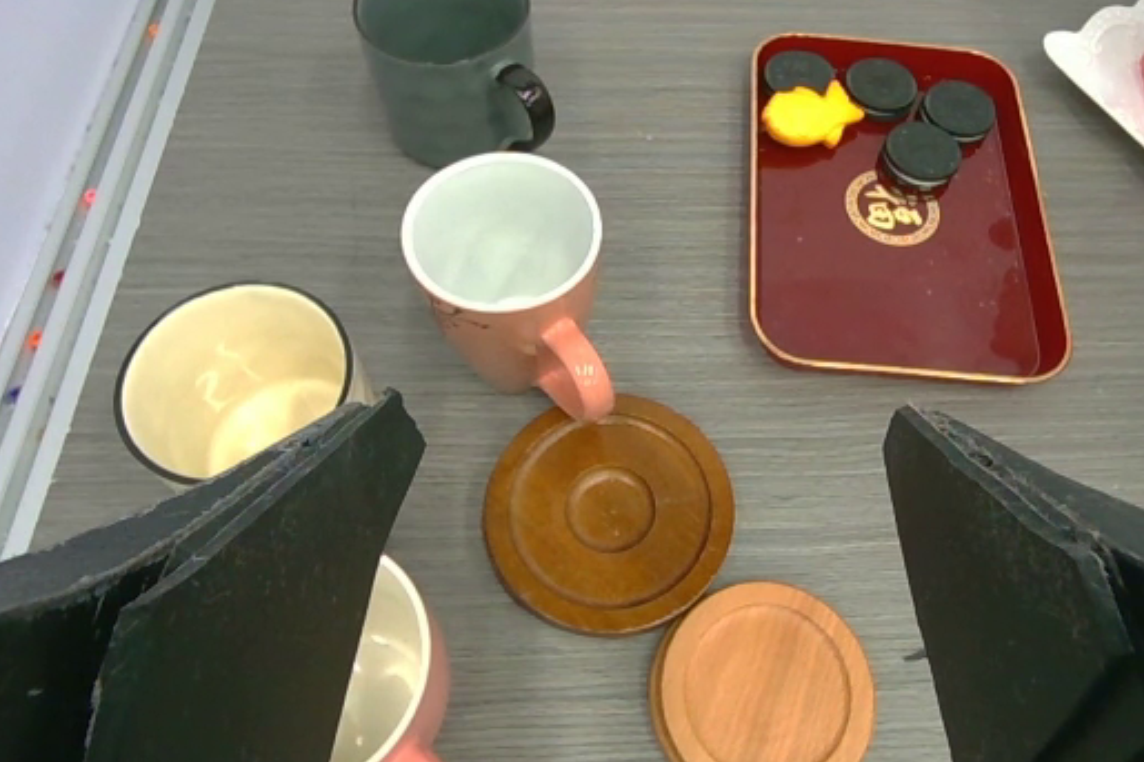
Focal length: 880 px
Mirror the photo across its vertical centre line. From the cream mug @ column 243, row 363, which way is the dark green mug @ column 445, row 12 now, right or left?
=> Left
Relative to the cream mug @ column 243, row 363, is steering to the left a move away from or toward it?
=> Toward
